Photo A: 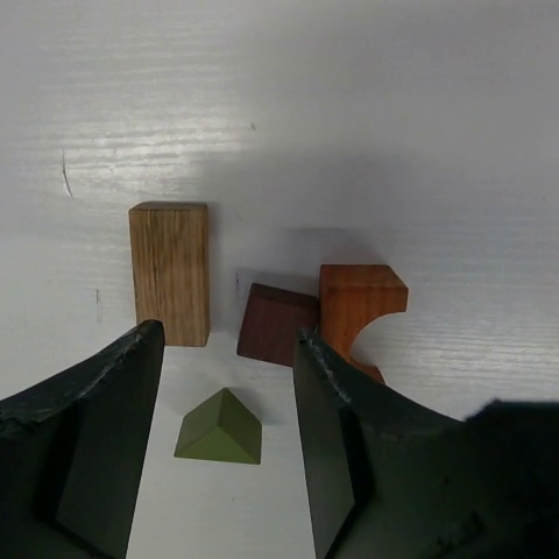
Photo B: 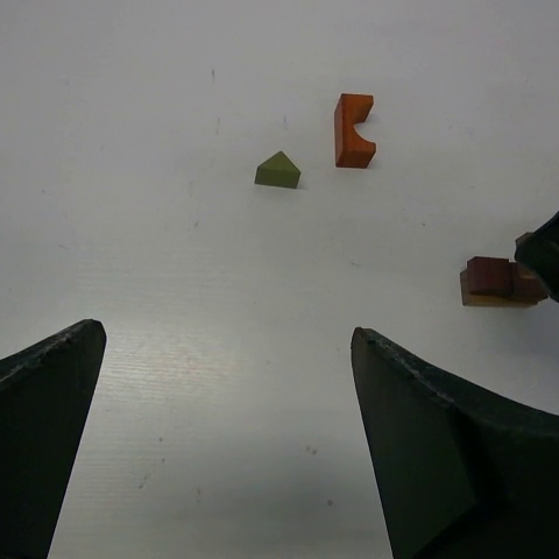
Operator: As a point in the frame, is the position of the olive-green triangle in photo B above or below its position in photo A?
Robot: above
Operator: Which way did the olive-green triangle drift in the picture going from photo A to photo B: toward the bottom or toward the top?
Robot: toward the top
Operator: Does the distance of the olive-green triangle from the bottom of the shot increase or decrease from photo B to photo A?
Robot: decrease
